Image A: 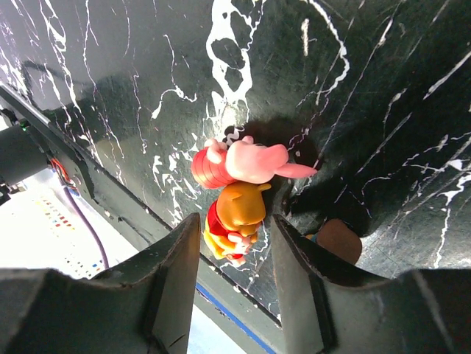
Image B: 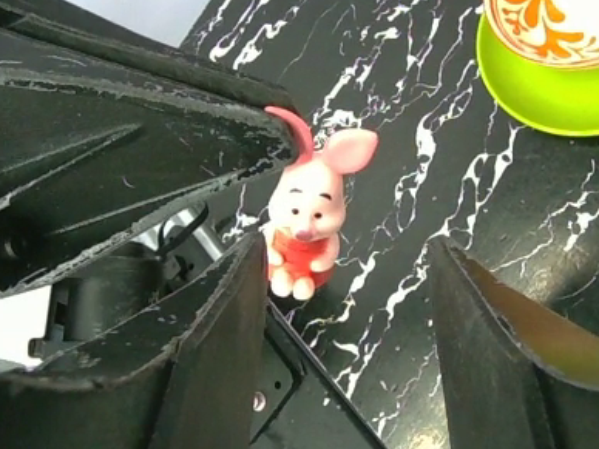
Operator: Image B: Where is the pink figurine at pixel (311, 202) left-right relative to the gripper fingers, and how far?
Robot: Left by 0.9 cm
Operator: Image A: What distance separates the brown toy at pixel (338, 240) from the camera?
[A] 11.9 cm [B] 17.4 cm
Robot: A
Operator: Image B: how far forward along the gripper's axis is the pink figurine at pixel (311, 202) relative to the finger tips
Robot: 1.0 cm
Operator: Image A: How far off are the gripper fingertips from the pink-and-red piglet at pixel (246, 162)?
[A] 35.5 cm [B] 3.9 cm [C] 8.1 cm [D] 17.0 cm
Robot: B
